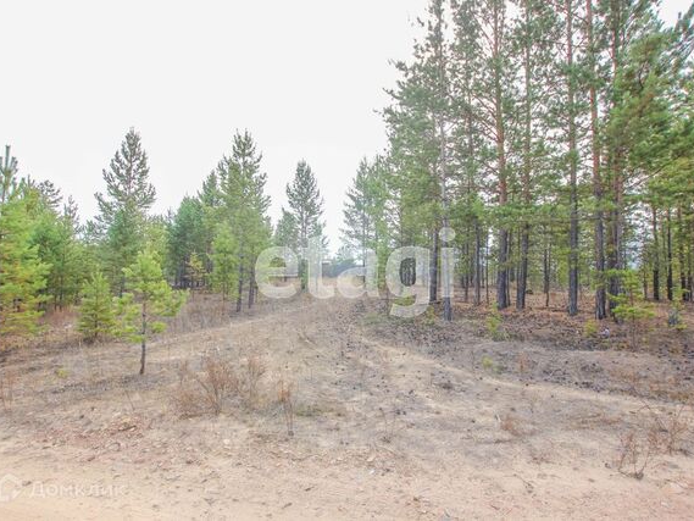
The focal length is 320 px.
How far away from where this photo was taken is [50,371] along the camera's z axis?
29.7ft

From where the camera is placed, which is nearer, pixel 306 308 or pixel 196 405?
pixel 196 405

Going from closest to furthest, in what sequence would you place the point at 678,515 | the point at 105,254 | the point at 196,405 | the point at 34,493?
the point at 678,515
the point at 34,493
the point at 196,405
the point at 105,254

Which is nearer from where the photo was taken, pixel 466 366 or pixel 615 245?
pixel 466 366

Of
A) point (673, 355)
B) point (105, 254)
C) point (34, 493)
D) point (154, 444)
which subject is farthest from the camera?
point (105, 254)

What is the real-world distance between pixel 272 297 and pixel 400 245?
13972 mm

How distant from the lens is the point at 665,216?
68.5 feet

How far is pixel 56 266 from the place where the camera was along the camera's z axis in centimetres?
1918

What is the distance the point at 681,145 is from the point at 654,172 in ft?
5.05

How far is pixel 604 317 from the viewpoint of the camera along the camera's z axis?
1229cm

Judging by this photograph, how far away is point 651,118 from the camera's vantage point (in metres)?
8.83

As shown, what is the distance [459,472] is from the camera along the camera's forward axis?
3996mm

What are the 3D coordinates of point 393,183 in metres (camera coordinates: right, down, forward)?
(2.35, -3.85, 15.84)

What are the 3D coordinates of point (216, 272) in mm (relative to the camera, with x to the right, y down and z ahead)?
(-8872, 843, 21889)

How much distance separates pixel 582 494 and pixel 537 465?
0.60 metres

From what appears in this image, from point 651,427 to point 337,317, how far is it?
13.4 m

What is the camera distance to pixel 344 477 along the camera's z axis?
12.9 ft

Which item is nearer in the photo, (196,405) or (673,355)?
(196,405)

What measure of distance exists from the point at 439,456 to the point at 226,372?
4.74m

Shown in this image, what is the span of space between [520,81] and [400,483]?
56.7ft

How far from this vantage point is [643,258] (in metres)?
16.7

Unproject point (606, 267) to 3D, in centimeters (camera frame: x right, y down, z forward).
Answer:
(1034, 30, 1227)

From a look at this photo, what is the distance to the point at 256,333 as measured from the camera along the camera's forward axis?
13211 millimetres
